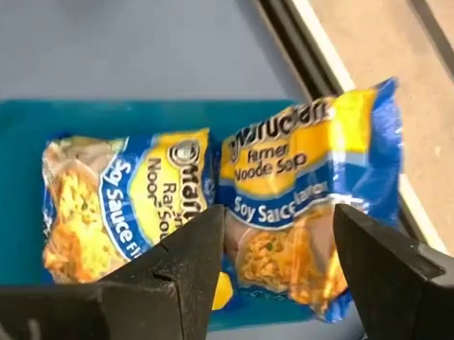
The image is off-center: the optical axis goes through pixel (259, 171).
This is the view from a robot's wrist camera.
Operator: What move, in meters along the camera axes (x right, y down, z forward), would bring the gripper's fingertips exactly to the blue-and-yellow noodle packet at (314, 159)?
Robot: [0.016, -0.023, 0.034]
